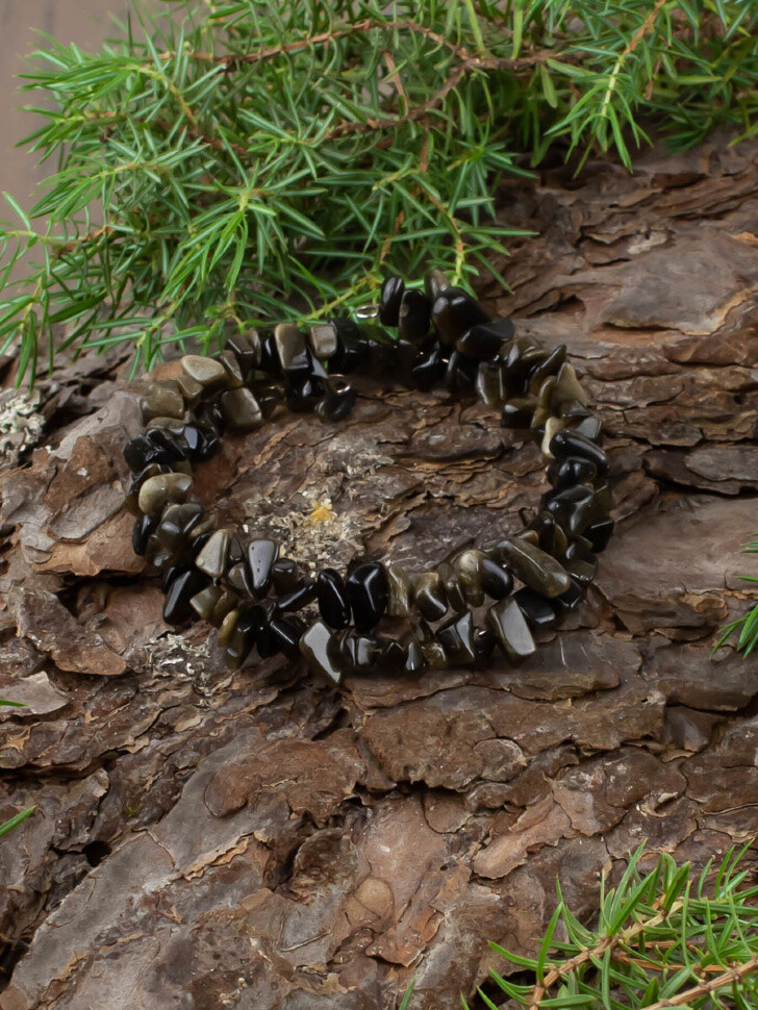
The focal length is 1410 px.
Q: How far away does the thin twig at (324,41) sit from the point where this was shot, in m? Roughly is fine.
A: roughly 0.25 m
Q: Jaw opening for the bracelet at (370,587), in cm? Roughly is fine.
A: roughly 8 cm
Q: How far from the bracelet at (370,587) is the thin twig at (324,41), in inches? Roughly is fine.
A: roughly 4 in
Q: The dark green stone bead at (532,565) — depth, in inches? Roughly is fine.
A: roughly 9 in
